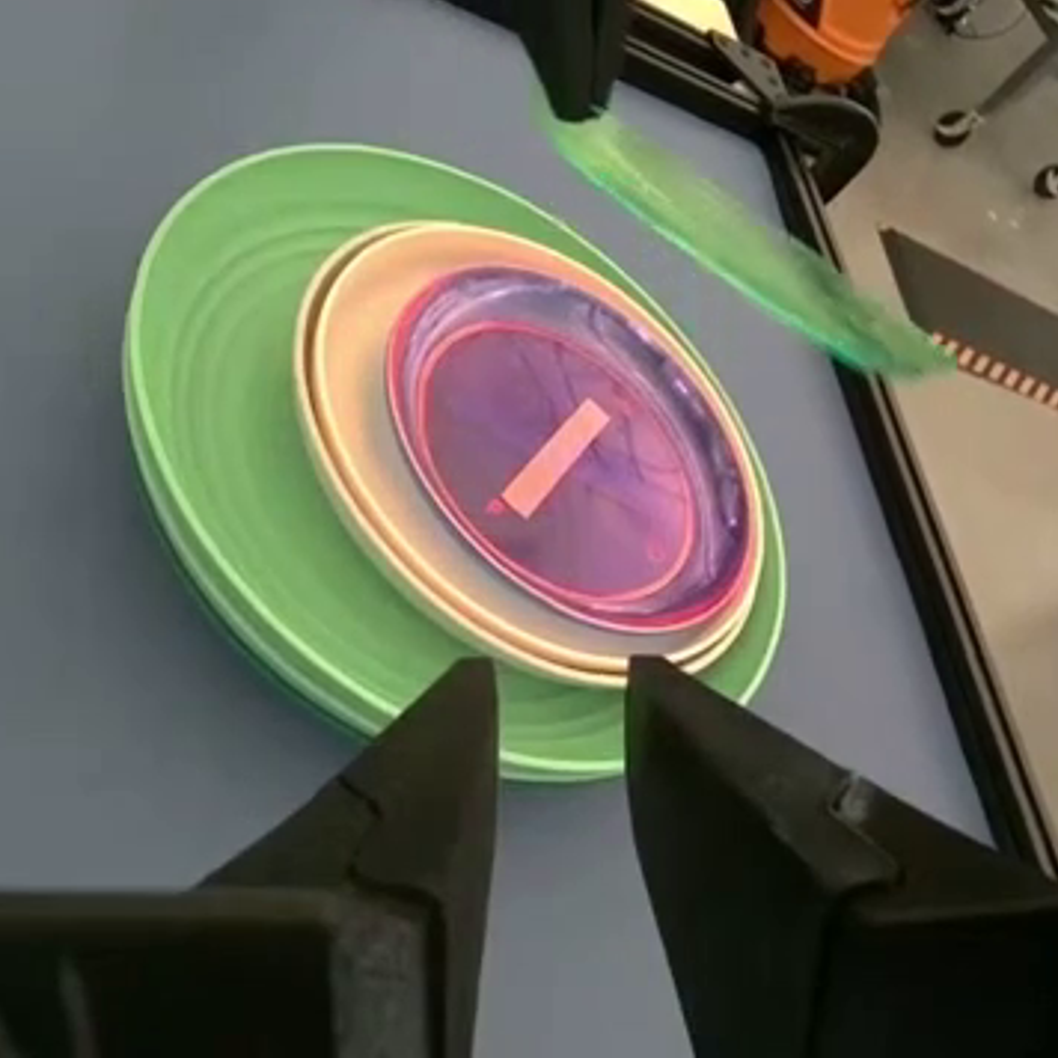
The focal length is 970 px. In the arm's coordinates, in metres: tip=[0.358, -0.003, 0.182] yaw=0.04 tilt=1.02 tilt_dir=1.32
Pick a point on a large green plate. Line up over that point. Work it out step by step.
Large green plate: pixel (343, 637)
Where the gripper would land: (194, 968)
Offset right in the image ≈ 0.019 m
Offset up in the image ≈ 0.079 m
Image right, in the arm's axes = (cos(yaw), sin(yaw)) = (cos(0.04), sin(0.04)) = (0.999, 0.040)
Image up, in the arm's axes = (-sin(yaw), cos(yaw)) = (-0.040, 0.999)
Move = offset right × image right + offset up × image up = 0.019 × (0.999, 0.040) + 0.079 × (-0.040, 0.999) = (0.016, 0.080) m
New position = tip + move = (0.358, -0.003) + (0.016, 0.080) = (0.374, 0.077) m
Length of the move = √(0.016² + 0.080²) = 0.082 m
Already lined up (within 0.02 m)? 0.082 ≥ 0.02, so no
